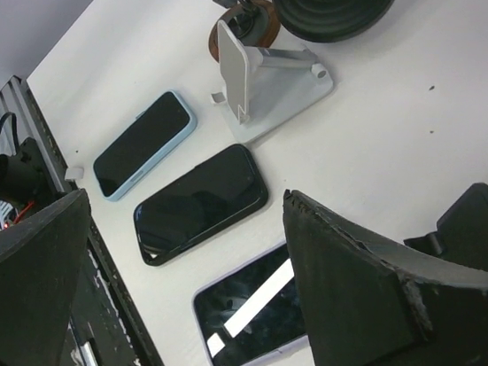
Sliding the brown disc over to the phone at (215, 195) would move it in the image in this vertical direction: down.
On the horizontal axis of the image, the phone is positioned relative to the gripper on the right.
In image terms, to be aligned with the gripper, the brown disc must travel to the left.
